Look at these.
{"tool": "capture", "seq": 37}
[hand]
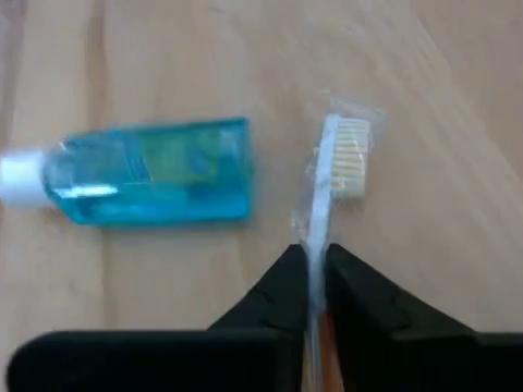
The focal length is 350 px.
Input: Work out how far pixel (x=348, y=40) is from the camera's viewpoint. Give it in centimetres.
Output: 12.9 centimetres
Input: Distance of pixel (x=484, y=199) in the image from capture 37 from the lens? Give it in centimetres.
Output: 9.8 centimetres
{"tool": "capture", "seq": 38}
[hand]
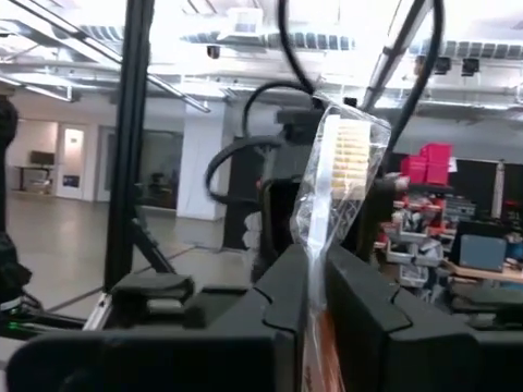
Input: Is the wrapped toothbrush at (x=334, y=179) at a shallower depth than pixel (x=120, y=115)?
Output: yes
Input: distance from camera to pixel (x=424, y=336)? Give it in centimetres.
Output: 5.4 centimetres
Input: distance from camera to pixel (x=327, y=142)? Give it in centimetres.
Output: 11.5 centimetres
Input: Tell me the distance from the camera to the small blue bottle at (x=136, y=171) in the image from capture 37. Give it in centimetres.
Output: 10.6 centimetres
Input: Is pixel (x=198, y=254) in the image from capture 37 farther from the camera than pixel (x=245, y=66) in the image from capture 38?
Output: no
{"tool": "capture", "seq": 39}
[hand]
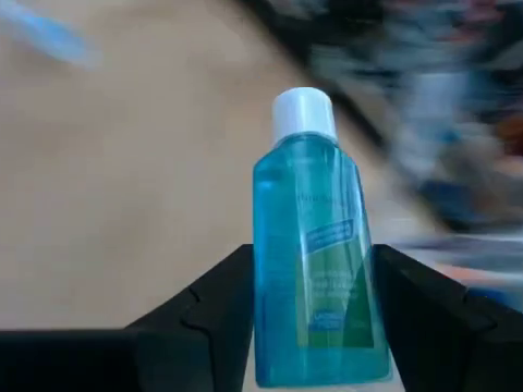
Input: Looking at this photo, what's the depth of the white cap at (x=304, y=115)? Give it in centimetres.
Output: 11.6 centimetres
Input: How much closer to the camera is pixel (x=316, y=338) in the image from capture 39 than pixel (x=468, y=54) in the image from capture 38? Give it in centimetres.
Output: 351.9 centimetres
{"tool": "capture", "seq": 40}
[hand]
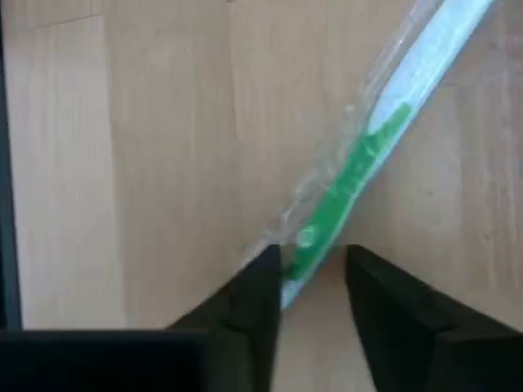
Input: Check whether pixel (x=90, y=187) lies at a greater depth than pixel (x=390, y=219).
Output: yes
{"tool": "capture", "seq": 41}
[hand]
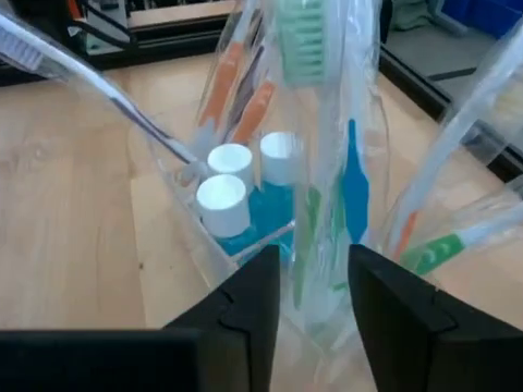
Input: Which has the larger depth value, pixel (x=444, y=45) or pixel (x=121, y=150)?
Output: pixel (x=444, y=45)
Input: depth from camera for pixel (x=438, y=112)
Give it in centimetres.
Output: 34.6 centimetres
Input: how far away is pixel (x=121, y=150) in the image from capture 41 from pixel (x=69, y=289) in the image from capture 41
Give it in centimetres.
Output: 14.3 centimetres
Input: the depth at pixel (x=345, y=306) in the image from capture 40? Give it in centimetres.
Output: 10.7 centimetres
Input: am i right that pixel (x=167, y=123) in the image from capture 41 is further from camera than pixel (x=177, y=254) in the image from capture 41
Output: yes
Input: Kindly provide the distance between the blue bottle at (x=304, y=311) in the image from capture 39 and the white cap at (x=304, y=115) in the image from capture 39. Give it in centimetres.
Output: 6.2 centimetres
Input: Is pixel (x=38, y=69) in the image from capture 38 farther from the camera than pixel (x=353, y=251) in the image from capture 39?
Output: yes
